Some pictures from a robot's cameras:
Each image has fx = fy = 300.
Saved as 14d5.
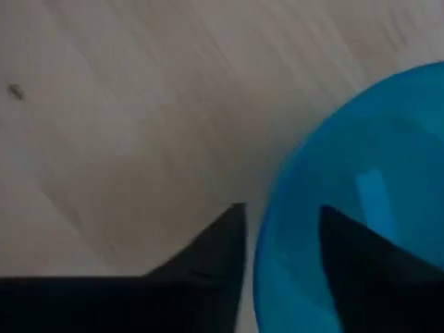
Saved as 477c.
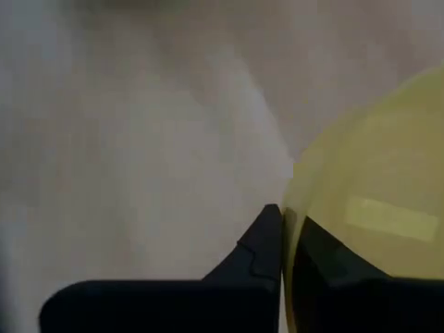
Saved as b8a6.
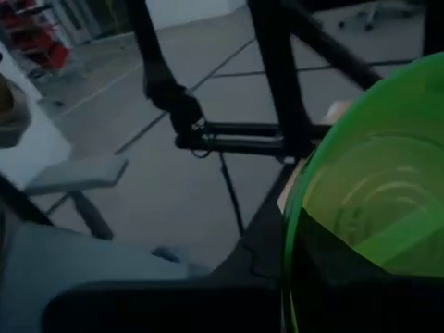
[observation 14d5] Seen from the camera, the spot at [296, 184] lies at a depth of 123 millimeters.
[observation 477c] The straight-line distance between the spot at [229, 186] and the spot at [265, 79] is 80 millimeters.
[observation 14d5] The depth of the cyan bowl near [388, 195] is 124 millimeters.
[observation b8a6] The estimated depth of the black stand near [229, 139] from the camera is 607 millimeters.
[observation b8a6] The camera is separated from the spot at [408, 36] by 2318 millimeters.
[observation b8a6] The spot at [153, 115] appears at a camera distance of 2453 millimeters.
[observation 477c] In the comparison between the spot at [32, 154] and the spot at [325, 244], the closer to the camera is the spot at [325, 244].
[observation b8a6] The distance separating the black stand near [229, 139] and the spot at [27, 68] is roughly 4038 millimeters.
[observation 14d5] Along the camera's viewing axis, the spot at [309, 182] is 122 millimeters out.
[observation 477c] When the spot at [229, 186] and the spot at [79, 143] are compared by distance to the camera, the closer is the spot at [229, 186].
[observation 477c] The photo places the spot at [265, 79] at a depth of 213 millimeters.
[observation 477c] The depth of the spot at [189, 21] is 238 millimeters.
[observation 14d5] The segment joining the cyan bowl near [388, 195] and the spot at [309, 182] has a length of 36 millimeters.
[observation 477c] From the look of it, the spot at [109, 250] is 231 millimeters from the camera.
